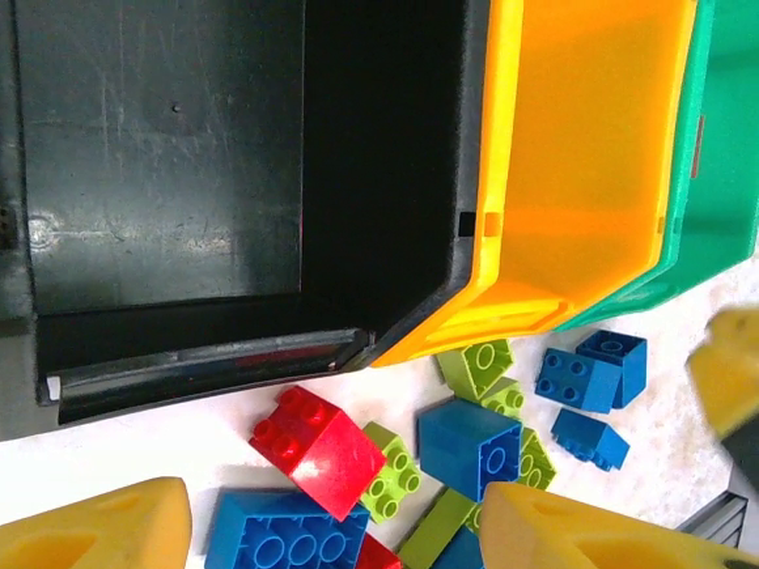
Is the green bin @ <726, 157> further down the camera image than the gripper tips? No.
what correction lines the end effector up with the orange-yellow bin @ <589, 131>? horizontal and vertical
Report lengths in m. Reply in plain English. Lining up the fingers on the orange-yellow bin @ <589, 131> means moving them 0.113 m right and 0.047 m up.
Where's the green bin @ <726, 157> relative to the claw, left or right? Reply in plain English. With respect to the fingers, the green bin @ <726, 157> is located on the right.
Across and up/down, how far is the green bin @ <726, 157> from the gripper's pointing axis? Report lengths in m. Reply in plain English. To center the green bin @ <726, 157> on the tool axis, the gripper moves 0.220 m right and 0.028 m up.
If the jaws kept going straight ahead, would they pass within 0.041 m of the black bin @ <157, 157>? no
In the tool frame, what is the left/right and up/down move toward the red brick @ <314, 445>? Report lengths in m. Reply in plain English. The sideways and vertical offset from the gripper's axis to the red brick @ <314, 445> is 0.008 m left and 0.054 m down.
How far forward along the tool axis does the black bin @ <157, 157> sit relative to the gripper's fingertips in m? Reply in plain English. Along the gripper's pointing direction, the black bin @ <157, 157> lies ahead of the fingertips by 0.103 m.
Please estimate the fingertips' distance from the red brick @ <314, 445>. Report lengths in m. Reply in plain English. The red brick @ <314, 445> is located 0.097 m from the end effector's fingertips.
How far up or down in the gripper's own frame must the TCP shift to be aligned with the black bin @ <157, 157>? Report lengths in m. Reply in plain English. The up/down offset of the black bin @ <157, 157> from the tool axis, in gripper coordinates, is 0.046 m up.
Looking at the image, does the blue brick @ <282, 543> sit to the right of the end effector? no
